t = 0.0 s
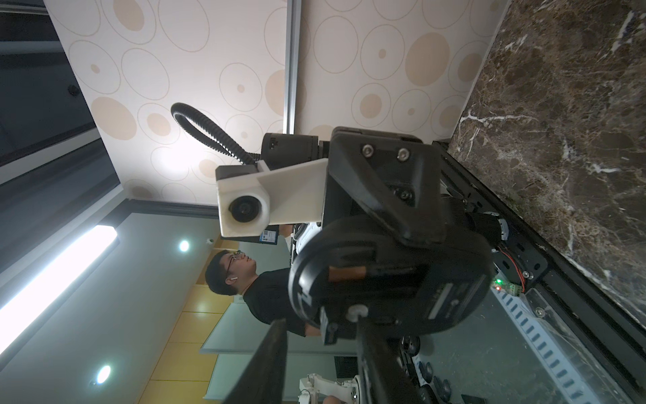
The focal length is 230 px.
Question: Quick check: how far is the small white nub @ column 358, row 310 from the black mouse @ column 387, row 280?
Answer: The distance from the small white nub @ column 358, row 310 to the black mouse @ column 387, row 280 is 0.7 inches.

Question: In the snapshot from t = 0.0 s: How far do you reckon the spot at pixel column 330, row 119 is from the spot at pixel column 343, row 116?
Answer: From the spot at pixel column 330, row 119 to the spot at pixel column 343, row 116 it is 1.4 inches.

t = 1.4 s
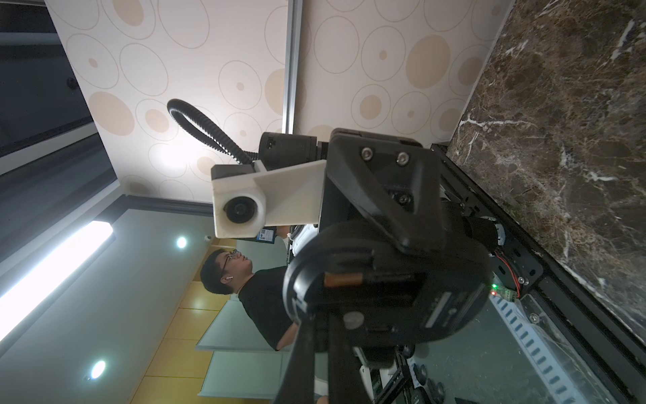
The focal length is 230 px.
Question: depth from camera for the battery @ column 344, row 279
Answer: Along the camera's viewing axis, the battery @ column 344, row 279 is 3.7 inches out.

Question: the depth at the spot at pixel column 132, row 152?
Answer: In this image, the depth of the spot at pixel column 132, row 152 is roughly 25.1 inches.

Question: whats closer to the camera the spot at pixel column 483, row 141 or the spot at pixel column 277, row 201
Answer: Of the spot at pixel column 277, row 201 and the spot at pixel column 483, row 141, the one nearer the lens is the spot at pixel column 277, row 201.

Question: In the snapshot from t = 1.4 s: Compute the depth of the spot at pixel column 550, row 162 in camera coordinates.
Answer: The range from the camera to the spot at pixel column 550, row 162 is 13.2 inches.

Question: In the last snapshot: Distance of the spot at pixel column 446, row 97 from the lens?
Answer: The range from the camera to the spot at pixel column 446, row 97 is 22.7 inches.

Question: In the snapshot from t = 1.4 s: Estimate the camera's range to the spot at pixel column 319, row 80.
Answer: The distance from the camera to the spot at pixel column 319, row 80 is 21.7 inches.

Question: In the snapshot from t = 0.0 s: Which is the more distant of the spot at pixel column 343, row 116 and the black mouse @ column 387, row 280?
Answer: Between the spot at pixel column 343, row 116 and the black mouse @ column 387, row 280, the object deeper in the scene is the spot at pixel column 343, row 116.

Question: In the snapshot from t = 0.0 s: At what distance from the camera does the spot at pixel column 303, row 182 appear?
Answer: Seen from the camera, the spot at pixel column 303, row 182 lies at a depth of 6.8 inches.

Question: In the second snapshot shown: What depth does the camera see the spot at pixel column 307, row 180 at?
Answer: Looking through the camera, the spot at pixel column 307, row 180 is about 6.7 inches away.

